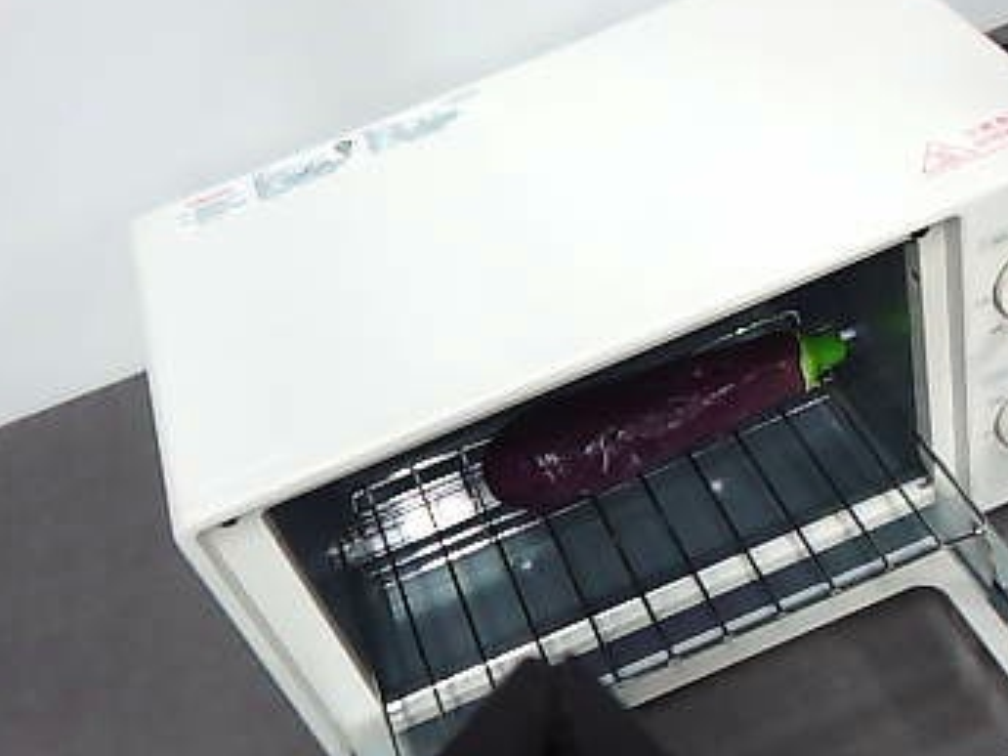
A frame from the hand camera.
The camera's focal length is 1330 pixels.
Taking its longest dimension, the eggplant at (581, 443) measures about 168 millimetres.
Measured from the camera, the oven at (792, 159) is 504 millimetres away.
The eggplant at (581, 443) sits 555 millimetres from the camera.
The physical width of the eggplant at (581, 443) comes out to 37 millimetres.
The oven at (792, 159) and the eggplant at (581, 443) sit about 143 millimetres from each other.
